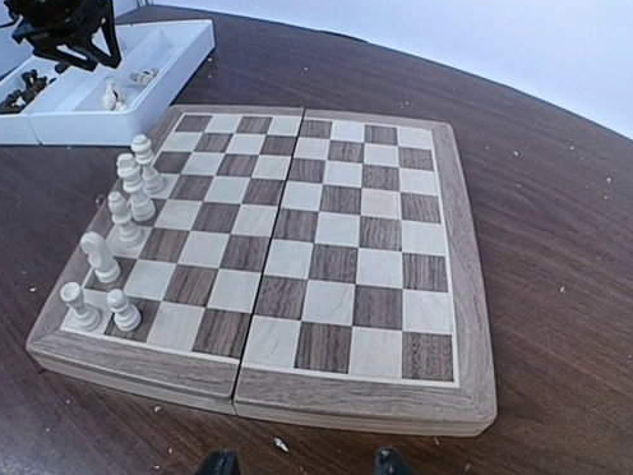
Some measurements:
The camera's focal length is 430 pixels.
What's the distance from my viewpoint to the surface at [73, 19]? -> 31.3 cm
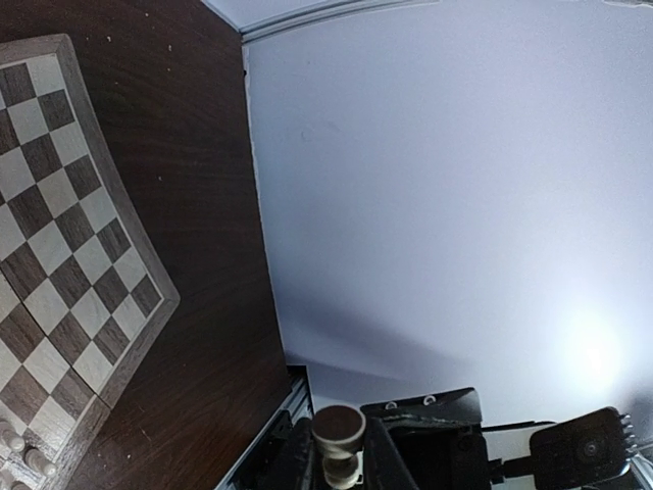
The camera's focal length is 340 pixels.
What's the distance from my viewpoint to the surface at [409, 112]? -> 57.8 cm
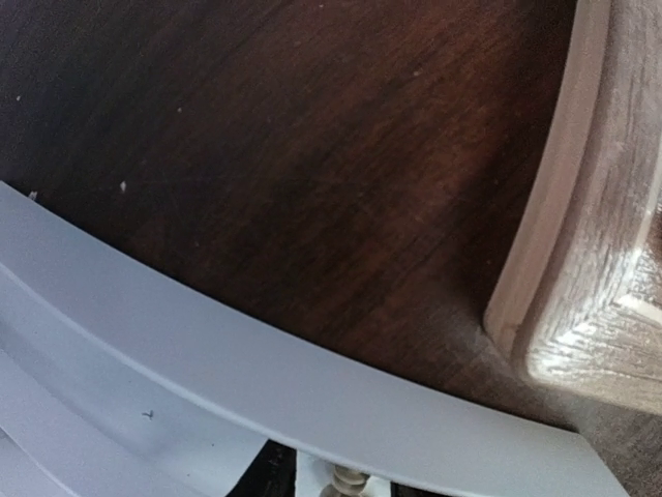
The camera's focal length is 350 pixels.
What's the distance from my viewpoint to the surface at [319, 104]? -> 8.5 cm
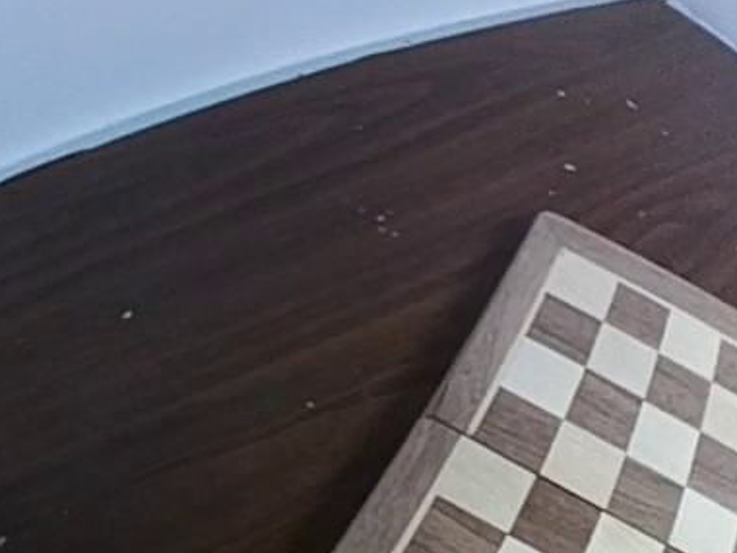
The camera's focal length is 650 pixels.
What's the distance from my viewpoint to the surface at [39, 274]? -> 31.2 cm
